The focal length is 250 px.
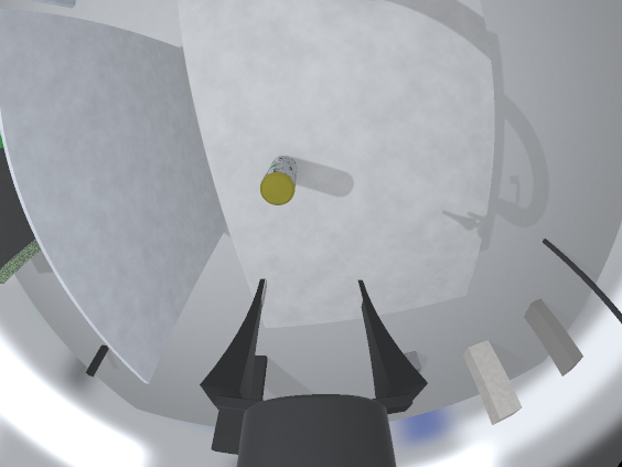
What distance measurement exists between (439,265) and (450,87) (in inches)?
17.61

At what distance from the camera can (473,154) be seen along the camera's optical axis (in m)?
0.460

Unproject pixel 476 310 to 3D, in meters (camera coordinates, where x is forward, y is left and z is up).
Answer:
(1.851, -1.541, -0.718)

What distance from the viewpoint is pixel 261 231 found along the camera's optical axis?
0.545m

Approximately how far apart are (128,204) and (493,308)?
2778mm

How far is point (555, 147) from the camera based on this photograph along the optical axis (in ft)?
3.642

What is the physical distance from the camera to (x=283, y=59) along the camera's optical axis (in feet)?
1.217

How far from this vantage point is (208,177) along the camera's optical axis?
1.227 meters

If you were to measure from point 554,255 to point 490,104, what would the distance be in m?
2.416

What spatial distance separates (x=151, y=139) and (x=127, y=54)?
0.350 meters

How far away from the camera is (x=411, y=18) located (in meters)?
0.322

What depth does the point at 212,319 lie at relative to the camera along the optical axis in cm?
177.8

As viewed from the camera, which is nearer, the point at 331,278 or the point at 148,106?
the point at 331,278

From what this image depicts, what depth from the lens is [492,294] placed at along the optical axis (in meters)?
1.761

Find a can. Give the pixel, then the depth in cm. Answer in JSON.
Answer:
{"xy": [279, 181], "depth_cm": 35.3}

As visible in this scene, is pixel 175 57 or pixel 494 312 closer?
pixel 175 57

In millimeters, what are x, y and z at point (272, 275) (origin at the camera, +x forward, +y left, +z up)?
(607, 95, -105)

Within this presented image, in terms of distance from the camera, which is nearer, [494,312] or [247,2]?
[247,2]
